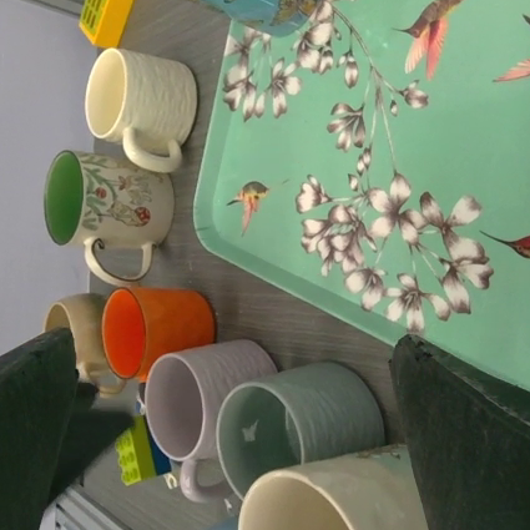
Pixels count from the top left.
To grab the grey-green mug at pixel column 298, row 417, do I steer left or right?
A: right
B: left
A: right
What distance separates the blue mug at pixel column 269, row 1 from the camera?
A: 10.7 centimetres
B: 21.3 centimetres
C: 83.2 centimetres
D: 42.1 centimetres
D: 42.1 centimetres
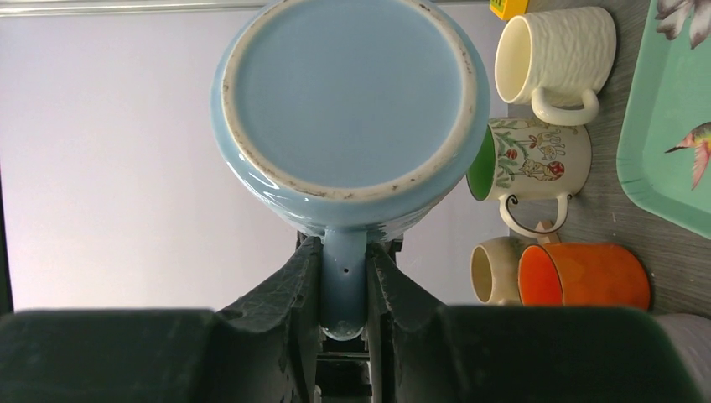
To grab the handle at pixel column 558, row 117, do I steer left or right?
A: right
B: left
A: right
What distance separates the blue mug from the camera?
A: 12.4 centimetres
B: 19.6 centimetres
A: 12.4 centimetres
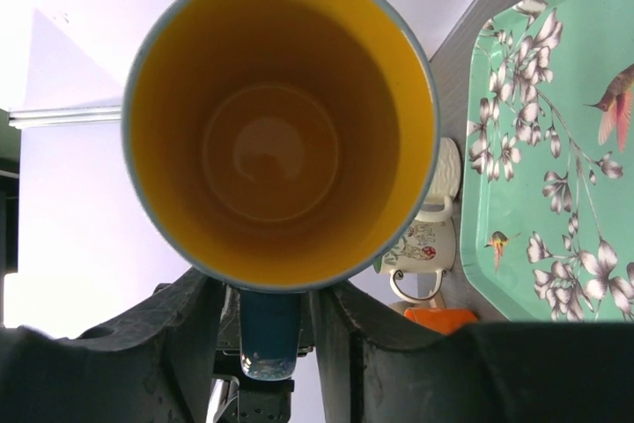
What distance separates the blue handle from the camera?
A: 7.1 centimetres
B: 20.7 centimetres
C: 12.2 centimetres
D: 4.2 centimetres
C: 12.2 centimetres
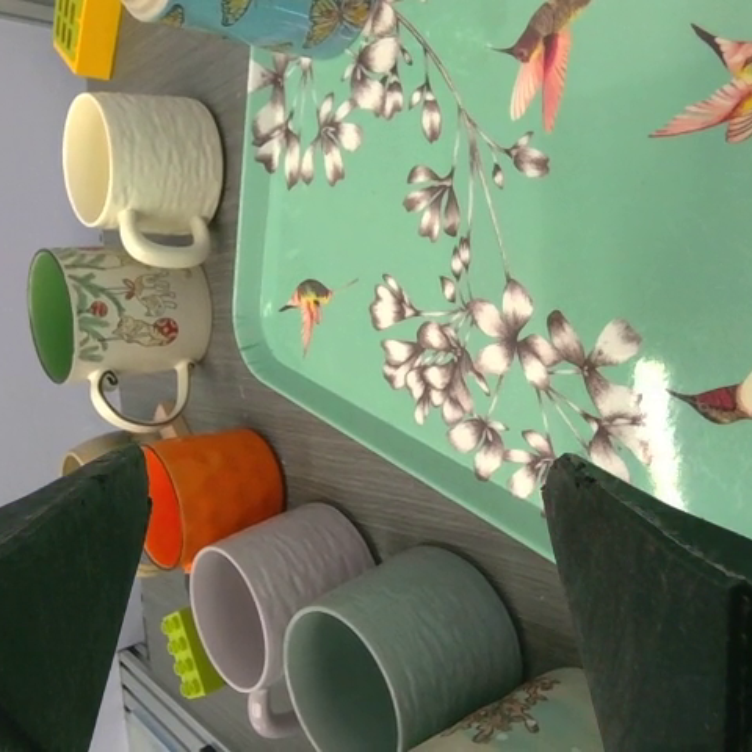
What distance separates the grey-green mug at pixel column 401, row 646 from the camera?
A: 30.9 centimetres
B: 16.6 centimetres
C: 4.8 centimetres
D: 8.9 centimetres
A: 30.9 centimetres
